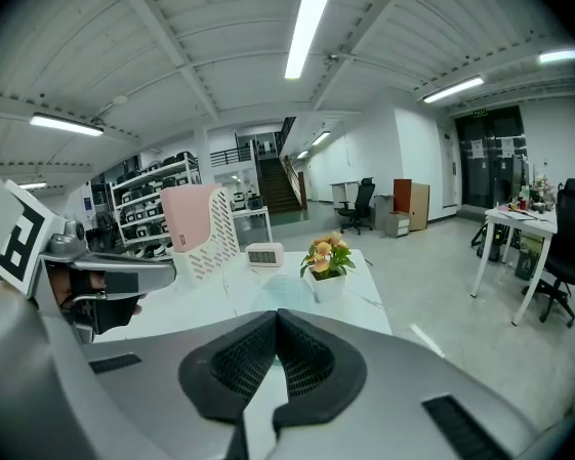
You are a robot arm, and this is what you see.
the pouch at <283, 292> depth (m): 0.31
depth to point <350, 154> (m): 3.63
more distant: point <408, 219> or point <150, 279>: point <408, 219>
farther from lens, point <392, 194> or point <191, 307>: point <392, 194>
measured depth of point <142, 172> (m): 2.20
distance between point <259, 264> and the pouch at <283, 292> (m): 0.24
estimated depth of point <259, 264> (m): 0.53
